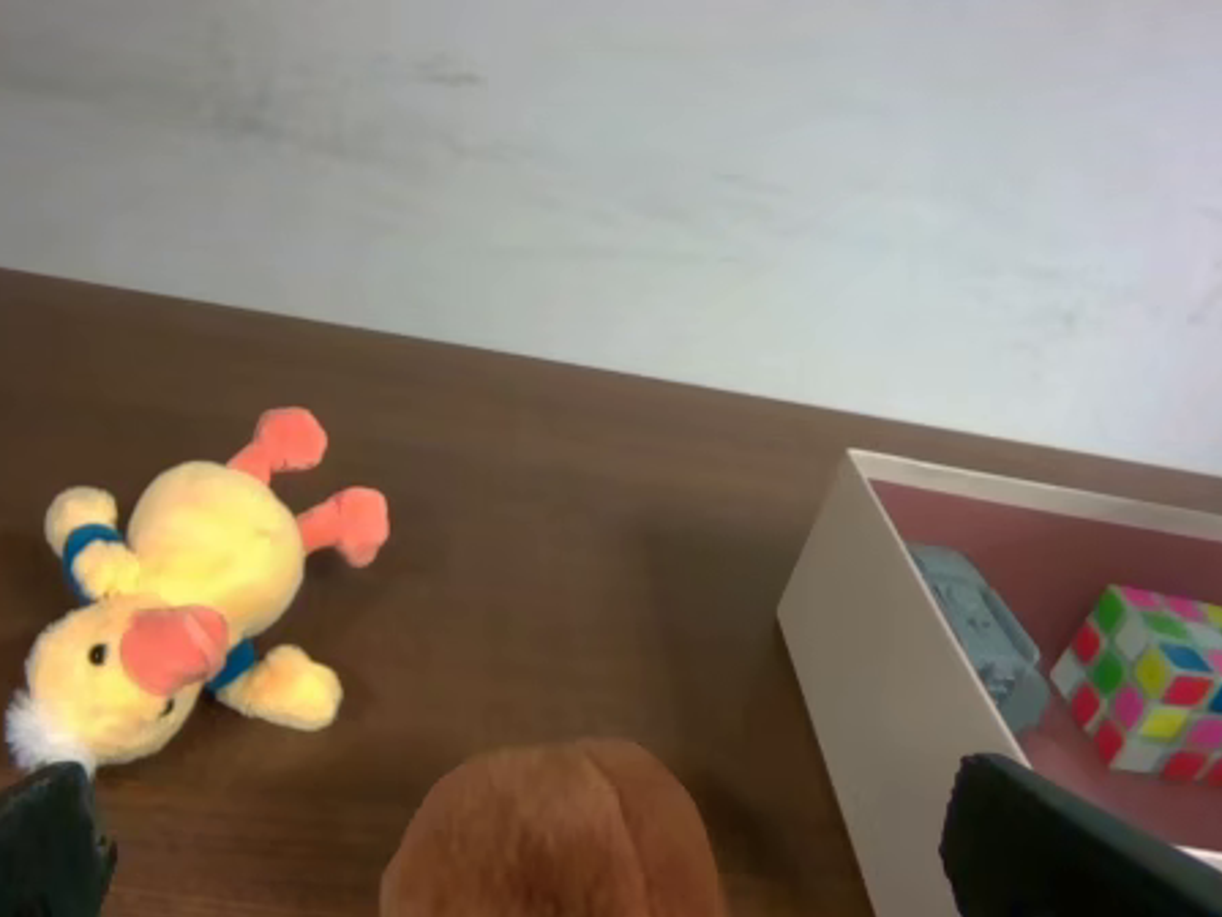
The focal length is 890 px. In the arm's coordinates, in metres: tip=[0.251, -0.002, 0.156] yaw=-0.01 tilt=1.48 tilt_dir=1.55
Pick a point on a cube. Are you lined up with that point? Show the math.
Cube: pixel (1182, 697)
Spot straight below the gripper: below the picture
Gap right in the picture ≈ 0.282 m
Gap up in the picture ≈ 0.191 m
Picture right, in the arm's axes = (cos(yaw), sin(yaw)) = (cos(-0.01), sin(-0.01)) = (1.000, -0.010)
Picture up, in the arm's axes = (-sin(yaw), cos(yaw)) = (0.010, 1.000)
Move = gap right × picture right + gap up × picture up = 0.282 × (1.000, -0.010) + 0.191 × (0.010, 1.000) = (0.284, 0.188) m
Goal = tip + move = (0.251, -0.002) + (0.284, 0.188) = (0.535, 0.186) m
Distance to move = √(0.284² + 0.188²) = 0.341 m
Lined up (within 0.02 m)? 0.341 ≥ 0.02, so no
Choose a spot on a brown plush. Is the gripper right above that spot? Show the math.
Brown plush: pixel (552, 882)
Spot straight below the gripper: below the picture
Gap right in the picture ≈ 0.021 m
Gap up in the picture ≈ 0.053 m
Picture right, in the arm's axes = (cos(yaw), sin(yaw)) = (cos(-0.01), sin(-0.01)) = (1.000, -0.010)
Picture up, in the arm's axes = (-sin(yaw), cos(yaw)) = (0.010, 1.000)
Move = gap right × picture right + gap up × picture up = 0.021 × (1.000, -0.010) + 0.053 × (0.010, 1.000) = (0.022, 0.053) m
Goal = tip + move = (0.251, -0.002) + (0.022, 0.053) = (0.273, 0.051) m
Distance to move = √(0.022² + 0.053²) = 0.057 m
Lined up (within 0.02 m)? 0.057 ≥ 0.02, so no
